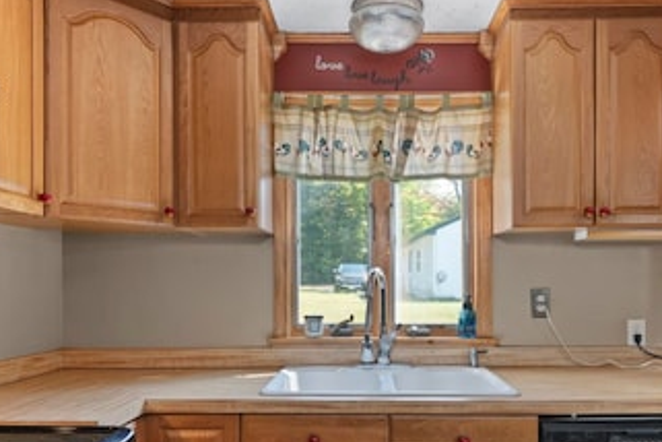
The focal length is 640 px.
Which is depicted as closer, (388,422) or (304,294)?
(388,422)

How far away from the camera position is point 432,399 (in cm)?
172

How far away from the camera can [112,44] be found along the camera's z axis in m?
2.13

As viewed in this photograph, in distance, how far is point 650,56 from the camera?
2.19 metres

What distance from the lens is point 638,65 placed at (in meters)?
2.19

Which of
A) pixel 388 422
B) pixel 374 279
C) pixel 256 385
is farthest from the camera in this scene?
pixel 374 279

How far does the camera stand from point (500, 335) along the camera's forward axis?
8.00 ft

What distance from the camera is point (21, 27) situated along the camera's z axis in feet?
6.22

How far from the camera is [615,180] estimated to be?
215cm

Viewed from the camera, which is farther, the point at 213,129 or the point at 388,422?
the point at 213,129

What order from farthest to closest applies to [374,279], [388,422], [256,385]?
1. [374,279]
2. [256,385]
3. [388,422]

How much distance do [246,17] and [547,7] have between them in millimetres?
1015

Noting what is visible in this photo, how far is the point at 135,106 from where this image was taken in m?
2.15

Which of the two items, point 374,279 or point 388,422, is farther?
point 374,279

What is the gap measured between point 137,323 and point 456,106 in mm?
1498

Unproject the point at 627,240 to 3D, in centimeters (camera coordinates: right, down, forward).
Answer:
(114, 8, 241)

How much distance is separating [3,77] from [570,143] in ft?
5.65

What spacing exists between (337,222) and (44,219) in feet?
3.54

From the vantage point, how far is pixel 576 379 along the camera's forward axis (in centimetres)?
207

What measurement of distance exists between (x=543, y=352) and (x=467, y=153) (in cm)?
82

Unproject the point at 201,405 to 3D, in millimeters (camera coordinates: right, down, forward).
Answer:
(-364, 523, 1765)

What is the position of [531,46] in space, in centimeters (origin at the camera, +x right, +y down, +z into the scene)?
(68, -58, 222)

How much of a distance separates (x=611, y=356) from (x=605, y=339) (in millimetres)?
69
